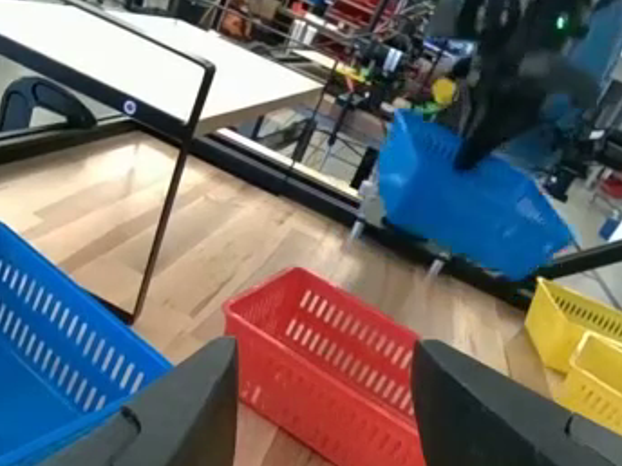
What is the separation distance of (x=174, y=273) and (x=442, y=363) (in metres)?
0.402

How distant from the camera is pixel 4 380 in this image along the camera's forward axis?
0.971 feet

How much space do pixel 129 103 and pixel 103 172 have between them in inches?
11.36

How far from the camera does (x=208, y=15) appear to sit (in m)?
3.567

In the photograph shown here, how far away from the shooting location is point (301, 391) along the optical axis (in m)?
0.337

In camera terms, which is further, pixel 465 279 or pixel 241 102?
pixel 465 279

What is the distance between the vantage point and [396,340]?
41.0 cm

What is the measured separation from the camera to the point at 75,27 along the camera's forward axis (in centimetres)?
40.3

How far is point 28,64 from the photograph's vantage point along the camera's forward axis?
0.334 m

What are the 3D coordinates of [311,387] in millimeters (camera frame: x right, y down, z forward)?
(0, 89, 333)

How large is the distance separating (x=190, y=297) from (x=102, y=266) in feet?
0.231

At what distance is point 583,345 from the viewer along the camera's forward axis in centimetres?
53.6

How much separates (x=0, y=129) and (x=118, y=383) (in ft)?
1.453

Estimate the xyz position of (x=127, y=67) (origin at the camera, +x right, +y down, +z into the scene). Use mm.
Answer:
(-115, -103, 366)

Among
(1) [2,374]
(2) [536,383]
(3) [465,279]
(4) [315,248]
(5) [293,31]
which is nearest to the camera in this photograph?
(1) [2,374]

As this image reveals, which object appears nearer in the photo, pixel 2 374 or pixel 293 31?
pixel 2 374

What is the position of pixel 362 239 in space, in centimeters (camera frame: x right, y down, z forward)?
(6.3, 0.9, 73.1)

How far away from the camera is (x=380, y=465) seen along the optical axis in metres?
0.327

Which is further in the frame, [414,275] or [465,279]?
[465,279]

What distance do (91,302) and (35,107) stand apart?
0.419 m

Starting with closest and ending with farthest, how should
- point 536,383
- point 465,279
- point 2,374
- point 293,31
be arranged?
point 2,374
point 536,383
point 465,279
point 293,31

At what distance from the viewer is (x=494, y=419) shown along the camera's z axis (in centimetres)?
7.5

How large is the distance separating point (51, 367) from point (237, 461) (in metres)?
0.113
